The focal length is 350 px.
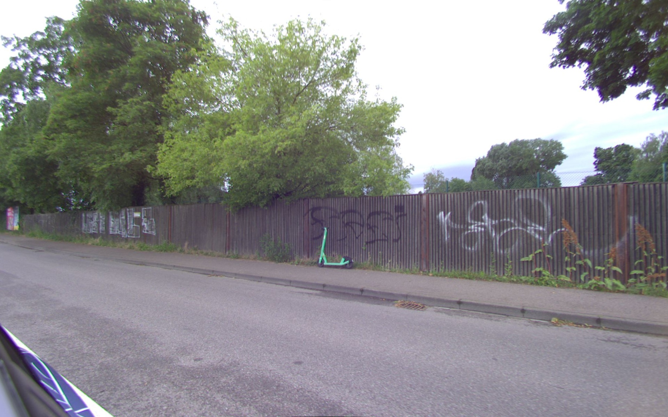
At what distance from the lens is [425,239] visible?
9118 mm

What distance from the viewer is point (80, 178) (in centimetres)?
1597

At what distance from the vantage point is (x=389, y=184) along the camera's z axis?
921cm

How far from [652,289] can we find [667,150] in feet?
311

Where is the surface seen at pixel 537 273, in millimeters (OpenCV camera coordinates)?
(4583, 1409, 7626)

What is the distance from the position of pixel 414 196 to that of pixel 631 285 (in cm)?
472

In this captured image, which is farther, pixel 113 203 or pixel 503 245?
pixel 113 203

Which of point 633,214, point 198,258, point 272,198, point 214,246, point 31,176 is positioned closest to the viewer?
point 633,214

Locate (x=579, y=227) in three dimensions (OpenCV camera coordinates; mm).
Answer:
(5227, 412, 7253)

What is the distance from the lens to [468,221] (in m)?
8.50

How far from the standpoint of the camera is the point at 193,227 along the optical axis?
14920mm

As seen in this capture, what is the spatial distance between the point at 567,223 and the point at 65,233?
30.0 m

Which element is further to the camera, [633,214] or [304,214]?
[304,214]

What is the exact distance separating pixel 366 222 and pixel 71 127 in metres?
12.4

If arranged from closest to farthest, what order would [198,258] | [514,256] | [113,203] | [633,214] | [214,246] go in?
1. [633,214]
2. [514,256]
3. [198,258]
4. [214,246]
5. [113,203]

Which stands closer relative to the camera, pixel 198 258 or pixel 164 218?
pixel 198 258

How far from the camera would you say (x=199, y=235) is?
14.7 m

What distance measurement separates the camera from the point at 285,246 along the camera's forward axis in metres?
11.0

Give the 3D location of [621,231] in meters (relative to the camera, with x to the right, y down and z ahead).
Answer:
(5.78, 0.47, 6.85)

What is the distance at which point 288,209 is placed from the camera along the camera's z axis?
38.9ft

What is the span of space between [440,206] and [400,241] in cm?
144

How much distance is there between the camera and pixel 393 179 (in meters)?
10.2

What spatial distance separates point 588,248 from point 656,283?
114 cm
